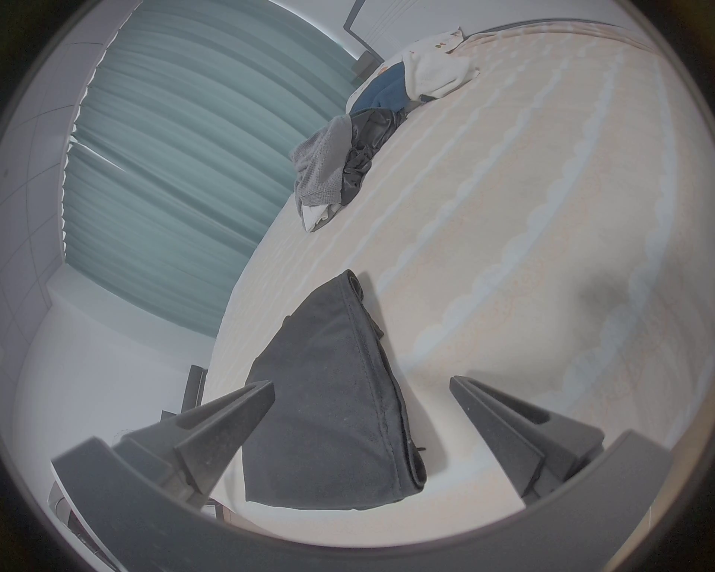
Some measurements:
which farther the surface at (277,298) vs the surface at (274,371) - The surface at (277,298)
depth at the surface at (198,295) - 179.7 cm
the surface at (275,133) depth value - 111.9 cm
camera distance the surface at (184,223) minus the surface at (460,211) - 115.8 cm
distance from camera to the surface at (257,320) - 47.2 cm
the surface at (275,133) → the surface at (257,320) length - 140.5 cm
